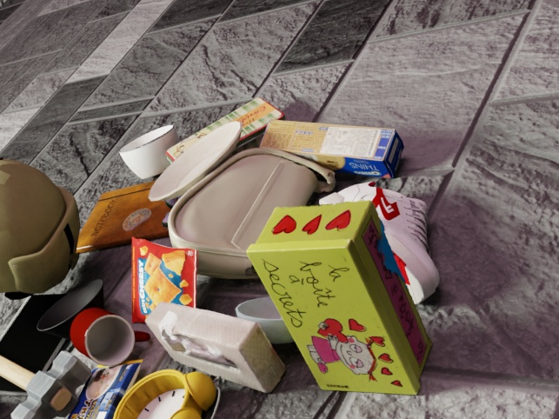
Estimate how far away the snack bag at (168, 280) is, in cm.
114.6
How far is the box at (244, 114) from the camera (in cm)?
140.1
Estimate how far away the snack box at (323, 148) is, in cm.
119.0
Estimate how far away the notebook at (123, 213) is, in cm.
143.7
